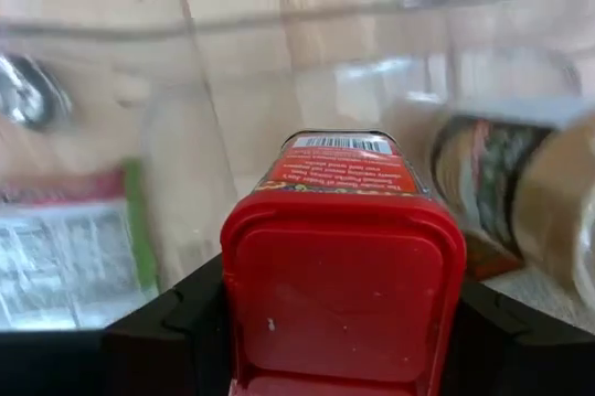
Q: Estimate the straight-line distance from the gripper tips to the red-lidded rectangular spice tin near (344, 238). Reply in plain English.
A: Around 4.5 cm to the red-lidded rectangular spice tin near (344, 238).
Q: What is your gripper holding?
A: A red-lidded spice tin
Q: would 2 cm of forward travel leave the gripper short of the label near (511, 175)
Write 1 for yes and 0 for no.
A: 0
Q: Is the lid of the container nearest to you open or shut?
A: The lid is shut.
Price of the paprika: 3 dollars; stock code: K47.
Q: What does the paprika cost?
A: 3 dollars
Q: left or right to line up w/ the label near (511, 175)? Reply in plain English.
A: Easy: right.
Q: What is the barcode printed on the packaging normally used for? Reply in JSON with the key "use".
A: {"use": "scanning to identify the product, such as at a checkout"}
